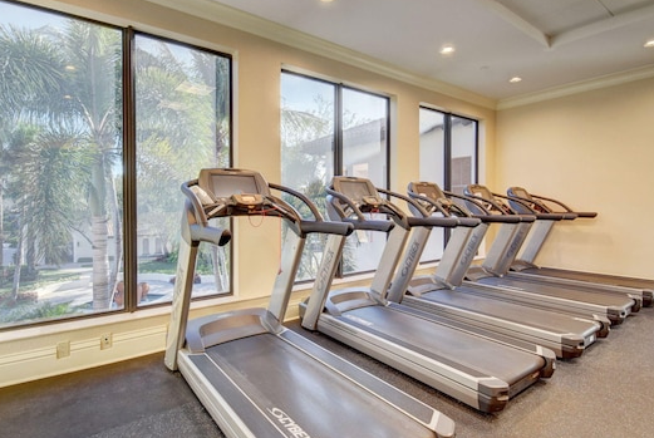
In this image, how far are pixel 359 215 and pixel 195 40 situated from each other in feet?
7.83

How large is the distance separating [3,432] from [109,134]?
7.41 feet

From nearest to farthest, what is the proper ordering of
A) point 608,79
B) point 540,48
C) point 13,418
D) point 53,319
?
point 13,418
point 53,319
point 540,48
point 608,79

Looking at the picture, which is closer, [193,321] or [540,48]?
[193,321]

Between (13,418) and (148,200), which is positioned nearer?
(13,418)

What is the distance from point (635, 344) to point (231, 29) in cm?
498

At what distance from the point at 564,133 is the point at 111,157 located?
673 cm

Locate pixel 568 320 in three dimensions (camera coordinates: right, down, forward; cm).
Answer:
(230, 97, 351)

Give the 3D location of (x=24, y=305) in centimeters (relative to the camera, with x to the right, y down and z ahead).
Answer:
(-241, 69, 285)

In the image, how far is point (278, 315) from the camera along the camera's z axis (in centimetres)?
309

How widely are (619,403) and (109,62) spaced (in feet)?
15.5

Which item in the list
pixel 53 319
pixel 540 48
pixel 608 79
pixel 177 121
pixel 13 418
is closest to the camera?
pixel 13 418

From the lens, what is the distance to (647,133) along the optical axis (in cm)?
536

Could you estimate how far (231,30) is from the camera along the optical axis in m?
3.69

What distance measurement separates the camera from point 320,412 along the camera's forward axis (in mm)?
1983

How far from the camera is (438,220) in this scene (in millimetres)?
3777

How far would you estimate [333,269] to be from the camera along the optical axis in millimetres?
3449

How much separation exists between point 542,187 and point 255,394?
6.29m

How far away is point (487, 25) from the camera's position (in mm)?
3972

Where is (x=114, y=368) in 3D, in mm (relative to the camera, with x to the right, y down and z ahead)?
(-1701, 1194, 2897)

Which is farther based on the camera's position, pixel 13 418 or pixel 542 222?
pixel 542 222

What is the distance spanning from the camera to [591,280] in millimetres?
5291

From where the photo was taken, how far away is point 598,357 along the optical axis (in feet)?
10.3
